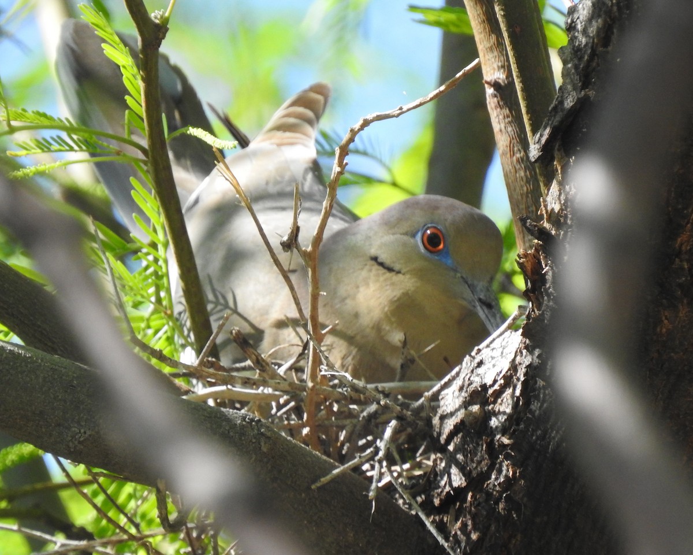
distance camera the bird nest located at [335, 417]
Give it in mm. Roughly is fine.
Depth: 433 millimetres.
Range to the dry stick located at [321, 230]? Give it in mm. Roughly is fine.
368 millimetres, roughly.
